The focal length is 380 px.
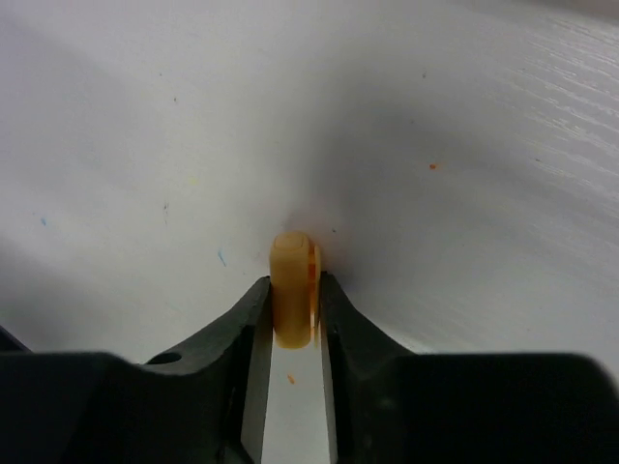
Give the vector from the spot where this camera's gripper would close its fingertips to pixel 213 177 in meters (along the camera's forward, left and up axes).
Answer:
(0.010, 0.036, 0.043)

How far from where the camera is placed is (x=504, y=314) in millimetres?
126

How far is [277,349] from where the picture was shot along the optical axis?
17.6 centimetres

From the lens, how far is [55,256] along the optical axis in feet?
0.76

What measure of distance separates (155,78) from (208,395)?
0.14 metres

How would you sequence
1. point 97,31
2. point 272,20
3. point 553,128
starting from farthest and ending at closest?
point 97,31
point 272,20
point 553,128

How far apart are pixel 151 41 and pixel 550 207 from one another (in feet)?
0.51

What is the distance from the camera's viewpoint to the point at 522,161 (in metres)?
0.11

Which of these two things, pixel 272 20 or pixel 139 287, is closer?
pixel 272 20

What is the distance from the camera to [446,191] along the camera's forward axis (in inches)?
4.76

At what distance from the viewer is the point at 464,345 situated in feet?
0.44

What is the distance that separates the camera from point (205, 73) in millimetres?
145

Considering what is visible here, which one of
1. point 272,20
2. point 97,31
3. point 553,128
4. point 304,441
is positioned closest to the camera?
point 553,128

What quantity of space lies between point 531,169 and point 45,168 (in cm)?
23.2

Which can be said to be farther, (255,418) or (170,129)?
(170,129)

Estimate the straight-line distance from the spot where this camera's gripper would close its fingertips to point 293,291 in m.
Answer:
0.01

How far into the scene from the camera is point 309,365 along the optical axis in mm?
171

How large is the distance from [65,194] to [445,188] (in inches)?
7.80

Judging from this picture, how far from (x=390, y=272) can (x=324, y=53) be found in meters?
0.08

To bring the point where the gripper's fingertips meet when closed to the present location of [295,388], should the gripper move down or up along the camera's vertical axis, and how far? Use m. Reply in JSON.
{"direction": "down", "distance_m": 0.053}

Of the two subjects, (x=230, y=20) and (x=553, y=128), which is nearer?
(x=553, y=128)

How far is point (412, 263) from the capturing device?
13.4 cm

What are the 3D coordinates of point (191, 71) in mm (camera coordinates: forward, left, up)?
(147, 46, 63)

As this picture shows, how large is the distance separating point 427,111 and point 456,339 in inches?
3.13

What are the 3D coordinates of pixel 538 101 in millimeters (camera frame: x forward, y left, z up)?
(103, -62, 36)

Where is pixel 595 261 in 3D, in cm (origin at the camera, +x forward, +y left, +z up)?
(10.9, -8.2, -0.8)

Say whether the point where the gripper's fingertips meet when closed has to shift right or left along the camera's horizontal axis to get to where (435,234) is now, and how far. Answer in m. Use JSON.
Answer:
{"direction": "right", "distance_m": 0.047}
